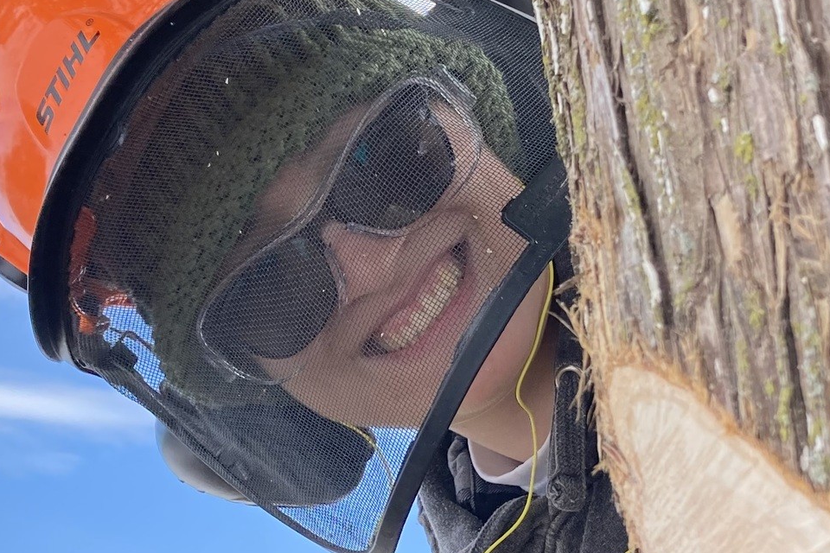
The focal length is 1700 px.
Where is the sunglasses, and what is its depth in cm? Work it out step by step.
Pixel: (347, 197)
Edges: (217, 363), (457, 96)
Apparent size = sqrt((457 - 217)^2 + (363 - 96)^2) = 359 px
True size: about 14.2 cm
Distance = focal length * true size / apparent size = 1700 * 14.2 / 359 = 67.2 cm
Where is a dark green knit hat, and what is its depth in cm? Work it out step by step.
Pixel: (264, 130)
Edges: (134, 292), (397, 6)
Apparent size = sqrt((397 - 134)^2 + (292 - 6)^2) = 389 px
True size: about 15.3 cm
Distance = focal length * true size / apparent size = 1700 * 15.3 / 389 = 66.9 cm
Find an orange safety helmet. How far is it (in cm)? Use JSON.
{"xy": [196, 154], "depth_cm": 66.6}
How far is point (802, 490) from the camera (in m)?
0.365
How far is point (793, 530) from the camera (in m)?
0.368
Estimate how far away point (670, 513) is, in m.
0.392
